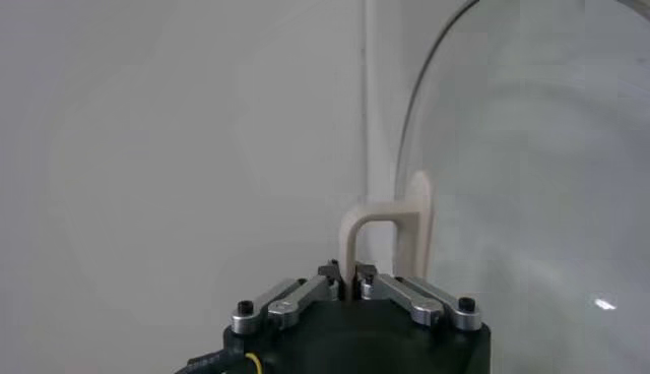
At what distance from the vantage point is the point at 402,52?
0.377 m

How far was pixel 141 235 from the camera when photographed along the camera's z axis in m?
0.578

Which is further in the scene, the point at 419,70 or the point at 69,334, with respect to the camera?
the point at 69,334

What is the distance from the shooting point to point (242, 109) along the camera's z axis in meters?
0.539

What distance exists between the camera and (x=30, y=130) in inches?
20.10

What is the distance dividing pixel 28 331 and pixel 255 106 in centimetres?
58.7

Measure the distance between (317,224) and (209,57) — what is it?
1.074 ft

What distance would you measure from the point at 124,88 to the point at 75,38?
90 mm

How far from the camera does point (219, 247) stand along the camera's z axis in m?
0.602

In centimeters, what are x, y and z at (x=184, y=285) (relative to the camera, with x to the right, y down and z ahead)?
(-26.6, 17.5, 61.5)

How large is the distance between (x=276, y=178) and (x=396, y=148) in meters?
0.235

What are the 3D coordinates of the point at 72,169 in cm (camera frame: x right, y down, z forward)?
(-41.3, -3.4, 53.4)

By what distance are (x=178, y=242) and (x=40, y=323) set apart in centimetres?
30.1

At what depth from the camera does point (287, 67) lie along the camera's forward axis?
0.530m

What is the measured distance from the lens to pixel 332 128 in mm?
567

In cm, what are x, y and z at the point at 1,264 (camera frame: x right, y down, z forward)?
(-55.4, 12.6, 56.2)

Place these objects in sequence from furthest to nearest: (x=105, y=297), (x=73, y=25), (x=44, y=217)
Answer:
(x=105, y=297), (x=44, y=217), (x=73, y=25)

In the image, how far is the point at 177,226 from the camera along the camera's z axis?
58.1 cm

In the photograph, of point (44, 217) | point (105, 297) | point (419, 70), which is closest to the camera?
point (419, 70)

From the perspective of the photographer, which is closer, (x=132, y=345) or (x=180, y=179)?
(x=180, y=179)

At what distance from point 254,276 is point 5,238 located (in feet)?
1.359

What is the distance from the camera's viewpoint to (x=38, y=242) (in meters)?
0.560

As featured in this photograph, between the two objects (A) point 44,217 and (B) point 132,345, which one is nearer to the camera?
(A) point 44,217
